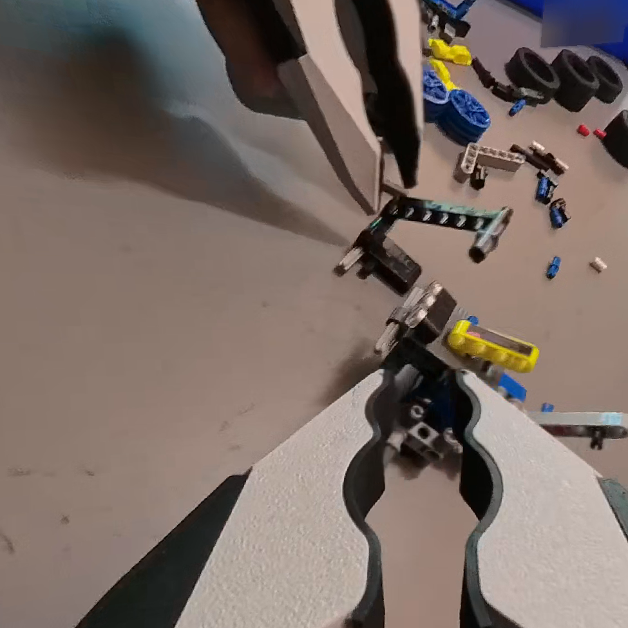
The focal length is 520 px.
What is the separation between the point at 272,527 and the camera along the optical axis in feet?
0.265

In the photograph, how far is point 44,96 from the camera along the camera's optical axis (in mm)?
235

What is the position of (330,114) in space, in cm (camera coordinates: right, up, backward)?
(1.1, 6.8, -21.2)

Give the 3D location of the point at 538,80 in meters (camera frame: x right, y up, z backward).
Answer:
(0.176, 0.169, -0.407)

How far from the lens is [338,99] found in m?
0.209

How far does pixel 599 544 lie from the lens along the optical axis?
0.067 metres

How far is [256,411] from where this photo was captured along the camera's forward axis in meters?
0.184

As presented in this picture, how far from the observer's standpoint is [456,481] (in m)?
0.193

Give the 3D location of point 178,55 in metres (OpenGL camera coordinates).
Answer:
(-0.053, 0.108, -0.279)

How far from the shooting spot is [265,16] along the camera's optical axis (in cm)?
19.6

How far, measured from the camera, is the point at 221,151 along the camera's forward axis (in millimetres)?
254

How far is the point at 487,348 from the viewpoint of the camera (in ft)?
0.568
